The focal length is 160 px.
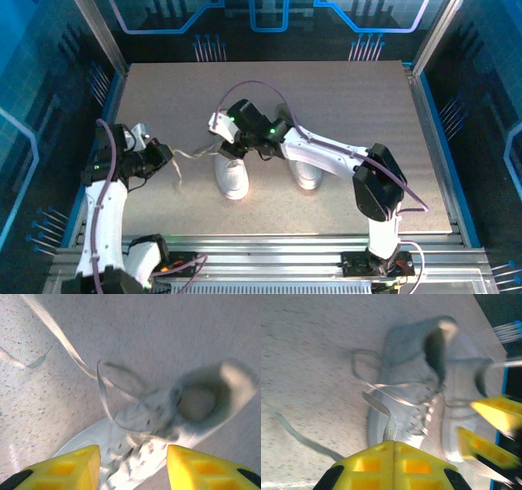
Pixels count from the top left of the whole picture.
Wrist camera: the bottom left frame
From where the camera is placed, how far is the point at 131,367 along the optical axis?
279 millimetres

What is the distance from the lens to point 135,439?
15.3 cm

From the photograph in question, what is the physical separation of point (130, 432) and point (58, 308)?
0.913 ft

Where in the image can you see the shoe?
(162, 417)

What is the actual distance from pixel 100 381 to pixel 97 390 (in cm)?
1.6

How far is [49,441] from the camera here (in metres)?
0.225

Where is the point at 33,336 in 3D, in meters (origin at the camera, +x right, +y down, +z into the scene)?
(-0.170, -0.100, 0.274)

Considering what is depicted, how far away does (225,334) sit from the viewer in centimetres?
33.0

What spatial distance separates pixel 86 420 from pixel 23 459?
9.7 cm

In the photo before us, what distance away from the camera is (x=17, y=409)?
233 mm

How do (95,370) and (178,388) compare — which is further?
(95,370)

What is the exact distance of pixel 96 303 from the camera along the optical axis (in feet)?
1.028

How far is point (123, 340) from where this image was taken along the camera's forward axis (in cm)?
29.4

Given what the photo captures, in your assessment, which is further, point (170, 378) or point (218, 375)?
point (170, 378)

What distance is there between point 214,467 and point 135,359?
23.7 cm

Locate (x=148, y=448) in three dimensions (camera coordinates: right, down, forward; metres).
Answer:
(0.016, 0.051, 0.148)

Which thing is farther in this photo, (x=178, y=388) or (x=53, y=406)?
(x=53, y=406)

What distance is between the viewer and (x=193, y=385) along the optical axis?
195 millimetres
